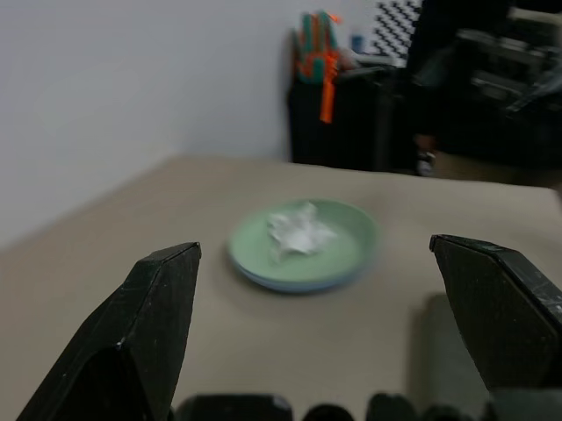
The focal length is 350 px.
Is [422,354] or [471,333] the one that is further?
[422,354]

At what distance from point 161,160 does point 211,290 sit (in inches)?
19.72

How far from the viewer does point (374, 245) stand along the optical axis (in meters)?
0.418

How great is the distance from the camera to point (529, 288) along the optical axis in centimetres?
6.6

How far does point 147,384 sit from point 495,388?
0.236 feet

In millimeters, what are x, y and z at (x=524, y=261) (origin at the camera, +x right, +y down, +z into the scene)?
(53, 11, 74)

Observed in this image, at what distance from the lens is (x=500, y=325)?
7.2 cm

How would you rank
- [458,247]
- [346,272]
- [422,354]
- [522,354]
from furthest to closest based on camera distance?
[346,272] > [422,354] > [458,247] > [522,354]

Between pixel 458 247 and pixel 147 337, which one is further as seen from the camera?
pixel 458 247

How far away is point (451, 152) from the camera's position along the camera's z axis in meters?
0.926

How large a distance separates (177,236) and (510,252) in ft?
1.565

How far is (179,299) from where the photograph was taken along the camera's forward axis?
86mm

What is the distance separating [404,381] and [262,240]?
0.780 ft

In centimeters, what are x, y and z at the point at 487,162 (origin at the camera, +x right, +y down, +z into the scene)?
(53.2, -12.8, 88.9)

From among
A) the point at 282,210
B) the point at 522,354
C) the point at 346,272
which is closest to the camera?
the point at 522,354

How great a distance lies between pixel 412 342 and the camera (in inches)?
12.41

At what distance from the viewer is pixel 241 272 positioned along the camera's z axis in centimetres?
42.1

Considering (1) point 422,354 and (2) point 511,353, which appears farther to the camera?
(1) point 422,354

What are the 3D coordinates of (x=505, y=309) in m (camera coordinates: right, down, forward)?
(0.046, 0.020, 0.071)

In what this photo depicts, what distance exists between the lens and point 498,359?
73 millimetres

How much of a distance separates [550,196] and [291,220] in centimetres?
39.1

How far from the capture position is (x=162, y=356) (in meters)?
0.072

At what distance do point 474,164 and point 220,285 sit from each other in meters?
0.796
